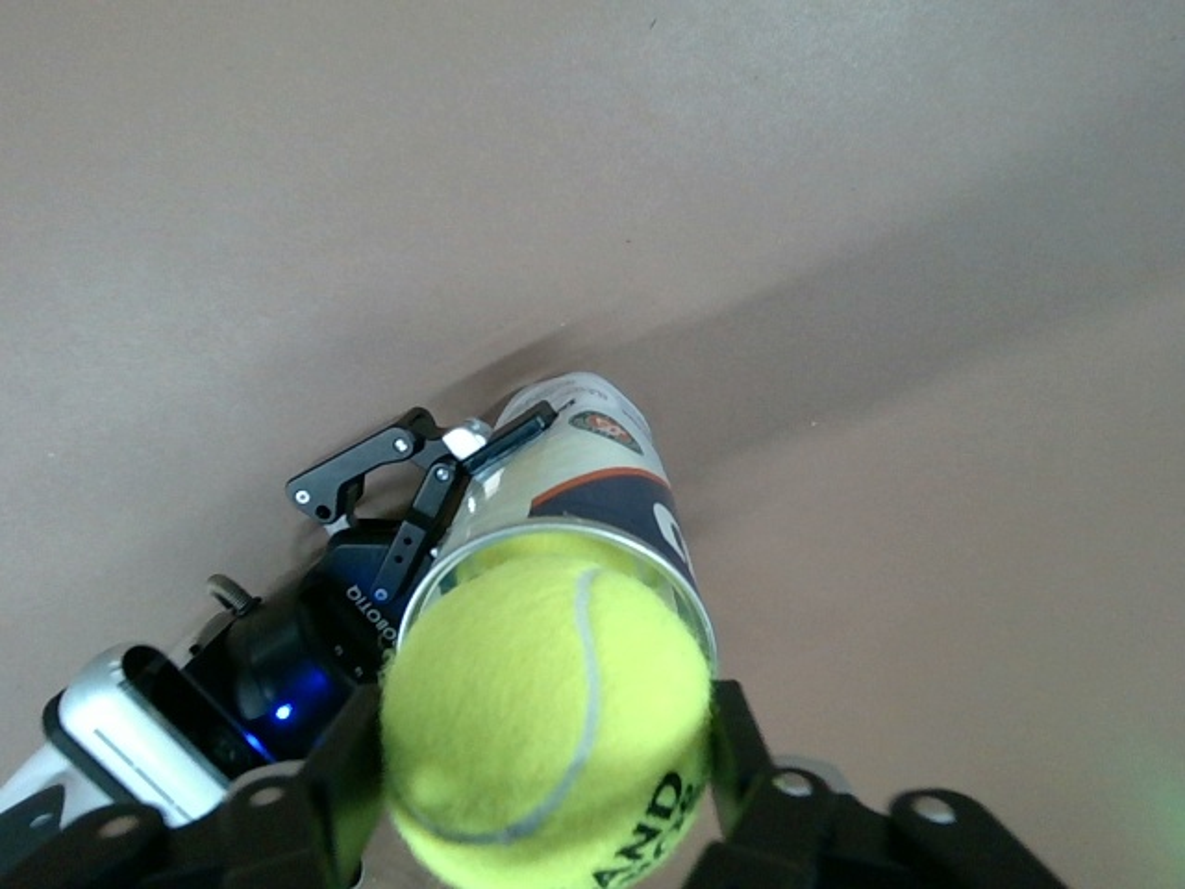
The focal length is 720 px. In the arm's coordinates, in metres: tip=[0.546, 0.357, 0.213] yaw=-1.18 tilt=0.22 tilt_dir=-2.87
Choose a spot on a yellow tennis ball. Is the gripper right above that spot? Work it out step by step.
Yellow tennis ball: at (548, 695)
Where the gripper would land: (582, 424)
Error right in the image: about 0.003 m
Error up in the image: about 0.027 m, after correcting for the viewing angle (in raw pixels, the point is below the landing spot)
Image right, in the arm's axes = (cos(yaw), sin(yaw)) = (cos(-1.18), sin(-1.18)) = (0.381, -0.925)
Image up, in the arm's axes = (-sin(yaw), cos(yaw)) = (0.925, 0.381)
Move = error right * image right + error up * image up = 0.003 * (0.381, -0.925) + 0.027 * (0.925, 0.381) = (0.026, 0.008) m
New position = tip + move = (0.546, 0.357) + (0.026, 0.008) = (0.572, 0.365) m
Distance to move = sqrt(0.026^2 + 0.008^2) = 0.027 m
Lined up (within 0.02 m)? 0.027 >= 0.02, so no
